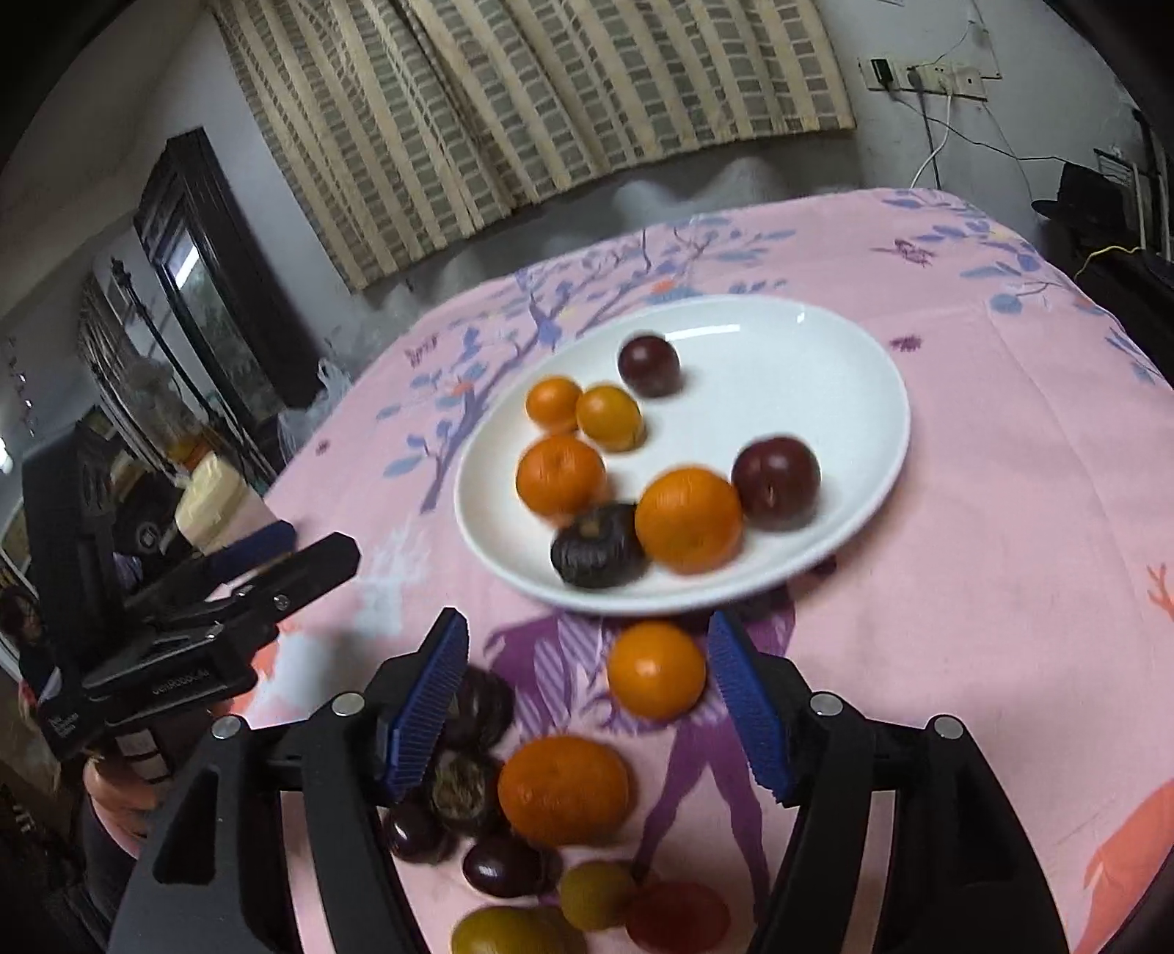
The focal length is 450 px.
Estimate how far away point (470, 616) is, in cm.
22.9
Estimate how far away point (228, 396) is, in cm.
146.0
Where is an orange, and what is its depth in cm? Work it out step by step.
Location: (690, 511)
Opposite edges: (637, 533), (740, 508)
Apparent size = √((740 − 637)² + (533 − 508)²) = 106 px
Real size ≈ 4.2 cm
Depth = focal length × real size ÷ apparent size = 450 × 4.2 ÷ 106 = 17.8 cm
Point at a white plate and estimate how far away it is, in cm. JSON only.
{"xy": [768, 365], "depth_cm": 26.5}
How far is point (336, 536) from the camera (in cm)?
14.8
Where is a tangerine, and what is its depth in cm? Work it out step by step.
Location: (560, 478)
Opposite edges: (521, 499), (598, 453)
Apparent size = √((598 − 521)² + (499 − 453)²) = 90 px
Real size ≈ 4.5 cm
Depth = focal length × real size ÷ apparent size = 450 × 4.5 ÷ 90 = 22.5 cm
